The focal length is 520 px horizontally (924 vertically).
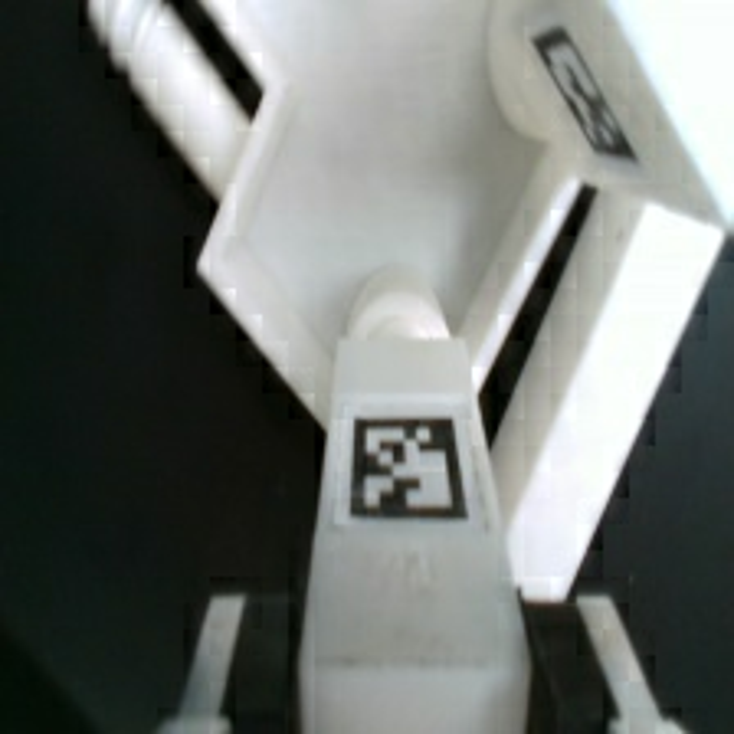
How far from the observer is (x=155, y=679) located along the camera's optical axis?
187 millimetres

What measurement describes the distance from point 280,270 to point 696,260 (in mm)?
117

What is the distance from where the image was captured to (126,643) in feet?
0.605

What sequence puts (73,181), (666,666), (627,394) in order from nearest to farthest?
(627,394)
(73,181)
(666,666)

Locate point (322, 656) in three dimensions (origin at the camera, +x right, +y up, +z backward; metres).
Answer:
(-0.006, -0.021, -0.067)

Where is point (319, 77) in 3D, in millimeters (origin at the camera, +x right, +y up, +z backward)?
(-16, 48, -155)

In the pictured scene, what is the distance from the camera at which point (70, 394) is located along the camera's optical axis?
171 mm

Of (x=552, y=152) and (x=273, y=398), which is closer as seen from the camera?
(x=552, y=152)

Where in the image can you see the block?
[401,476]

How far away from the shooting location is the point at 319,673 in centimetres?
6.6

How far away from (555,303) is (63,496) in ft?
0.546

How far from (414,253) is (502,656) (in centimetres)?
10.2

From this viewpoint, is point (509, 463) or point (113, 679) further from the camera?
point (113, 679)

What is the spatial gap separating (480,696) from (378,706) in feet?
0.043

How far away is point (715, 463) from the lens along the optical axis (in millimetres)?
174

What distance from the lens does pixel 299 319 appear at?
0.540 ft

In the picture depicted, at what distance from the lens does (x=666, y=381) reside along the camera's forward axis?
0.556ft

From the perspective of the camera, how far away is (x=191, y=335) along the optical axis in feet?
0.552
